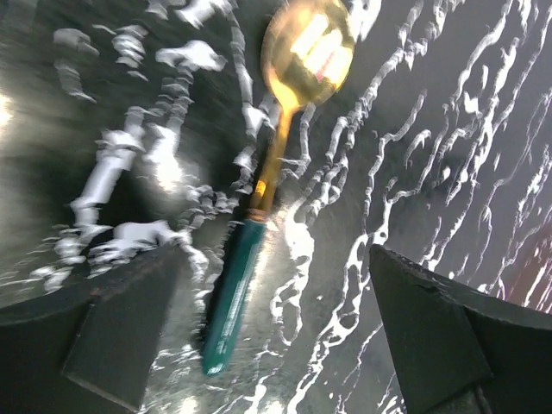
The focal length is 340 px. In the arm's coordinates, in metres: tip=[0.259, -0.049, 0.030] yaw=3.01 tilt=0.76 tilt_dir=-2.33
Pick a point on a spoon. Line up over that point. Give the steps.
Spoon: pixel (309, 42)
Spot straight below the gripper: (257, 242)
Error right in the image ≈ 0.019 m
Error up in the image ≈ 0.088 m
Image right, in the arm's axes = (cos(yaw), sin(yaw)) = (cos(3.01), sin(3.01)) = (-0.991, 0.131)
Image up, in the arm's axes = (-sin(yaw), cos(yaw)) = (-0.131, -0.991)
Move = error right · image right + error up · image up = 0.019 · (-0.991, 0.131) + 0.088 · (-0.131, -0.991) = (-0.030, -0.085) m
Goal = tip + move = (0.259, -0.049) + (-0.030, -0.085) = (0.229, -0.134) m
Distance to move = √((-0.030)² + (-0.085)²) = 0.090 m
Lined up to begin with (within 0.02 m)? 0.090 ≥ 0.02, so no
